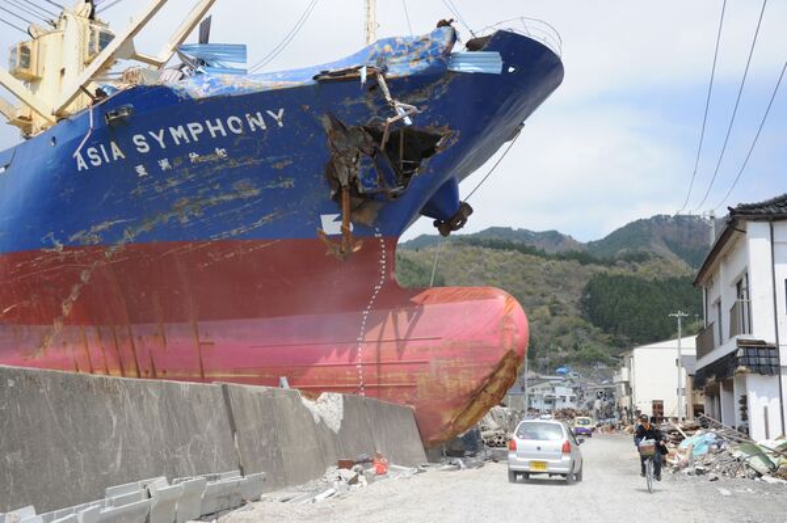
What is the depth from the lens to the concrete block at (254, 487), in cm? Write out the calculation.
Edges: (253, 473), (253, 501)
Real size across the line of sight ≈ 29.7 cm
Size in pixels = 501 - 473 = 28 px
Focal length ≈ 860 px
Depth = focal length × real size / size in pixels = 860 × 29.7 / 28 = 912.2 cm
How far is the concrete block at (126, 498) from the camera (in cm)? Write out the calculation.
Edges: (109, 503), (146, 493)
Real size across the line of sight ≈ 29.2 cm
Size in pixels = √((146 - 109)² + (503 - 493)²) = 38 px
Depth = focal length × real size / size in pixels = 860 × 29.2 / 38 = 660.8 cm
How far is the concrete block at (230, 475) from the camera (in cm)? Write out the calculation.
Edges: (220, 475), (240, 473)
Real size across the line of sight ≈ 21.1 cm
Size in pixels = √((240 - 220)² + (475 - 473)²) = 20 px
Depth = focal length × real size / size in pixels = 860 × 21.1 / 20 = 907.3 cm
